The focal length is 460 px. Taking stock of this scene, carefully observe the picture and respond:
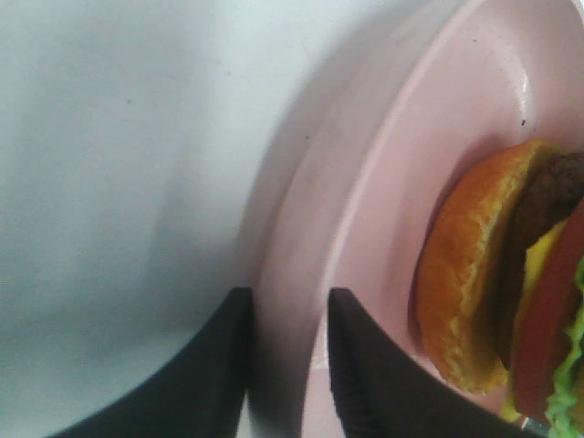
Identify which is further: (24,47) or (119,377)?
(119,377)

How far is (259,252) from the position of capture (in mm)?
129

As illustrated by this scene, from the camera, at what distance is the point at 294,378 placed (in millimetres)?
91

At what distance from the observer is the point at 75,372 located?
10.1 centimetres

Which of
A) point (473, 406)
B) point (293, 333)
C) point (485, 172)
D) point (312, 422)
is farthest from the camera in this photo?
point (485, 172)

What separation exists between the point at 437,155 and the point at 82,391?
0.130 metres

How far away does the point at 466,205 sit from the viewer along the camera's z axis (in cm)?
16.3

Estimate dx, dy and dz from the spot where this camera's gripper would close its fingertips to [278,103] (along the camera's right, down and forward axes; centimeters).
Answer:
(-0.4, -5.8, 0.4)

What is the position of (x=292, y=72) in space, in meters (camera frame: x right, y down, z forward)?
(0.000, -0.036, 0.126)

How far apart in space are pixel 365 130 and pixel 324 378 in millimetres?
88

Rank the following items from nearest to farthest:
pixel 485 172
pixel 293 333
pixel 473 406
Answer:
pixel 473 406
pixel 293 333
pixel 485 172

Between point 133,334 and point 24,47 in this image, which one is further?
point 133,334

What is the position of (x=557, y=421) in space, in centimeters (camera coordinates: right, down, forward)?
(7.8, 6.5, 13.5)

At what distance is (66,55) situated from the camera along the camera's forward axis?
89 mm

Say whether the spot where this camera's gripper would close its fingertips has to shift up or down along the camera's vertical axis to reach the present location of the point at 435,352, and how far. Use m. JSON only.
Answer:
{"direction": "down", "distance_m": 0.023}

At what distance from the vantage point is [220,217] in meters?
0.119

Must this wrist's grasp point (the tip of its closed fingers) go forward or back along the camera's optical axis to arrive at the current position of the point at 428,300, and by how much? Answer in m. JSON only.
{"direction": "forward", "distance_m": 0.046}

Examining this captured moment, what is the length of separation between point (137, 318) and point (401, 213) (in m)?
0.093

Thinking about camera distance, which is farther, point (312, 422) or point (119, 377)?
point (312, 422)

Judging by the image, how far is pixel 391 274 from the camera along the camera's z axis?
161 millimetres

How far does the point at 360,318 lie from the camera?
10.0 cm

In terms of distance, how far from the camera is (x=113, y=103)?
0.315 ft

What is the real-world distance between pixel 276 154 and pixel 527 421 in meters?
0.126

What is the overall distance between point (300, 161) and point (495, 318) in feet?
0.302

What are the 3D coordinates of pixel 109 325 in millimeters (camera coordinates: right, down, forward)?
(-41, 28, 104)

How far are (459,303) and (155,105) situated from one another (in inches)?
4.63

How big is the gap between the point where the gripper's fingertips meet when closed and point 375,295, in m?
0.046
